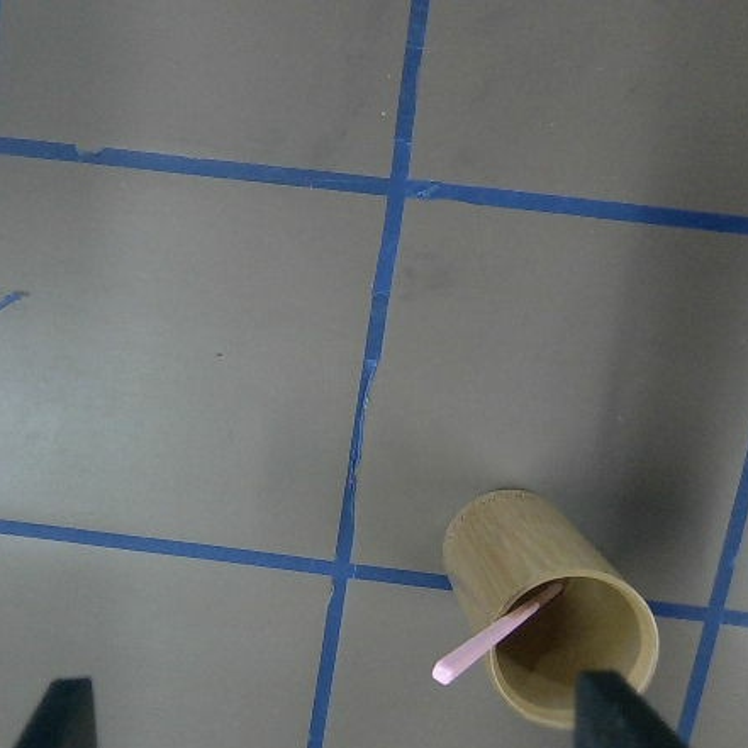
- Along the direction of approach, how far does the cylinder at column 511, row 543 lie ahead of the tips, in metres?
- The axial distance from the jaws to the cylinder at column 511, row 543 is 0.250 m.
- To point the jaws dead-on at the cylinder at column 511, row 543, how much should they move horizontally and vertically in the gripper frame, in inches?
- The alignment correction needed for the cylinder at column 511, row 543 in the gripper's frame is 4.4 in right and 1.6 in down.
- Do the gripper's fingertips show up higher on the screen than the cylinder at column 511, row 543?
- No.
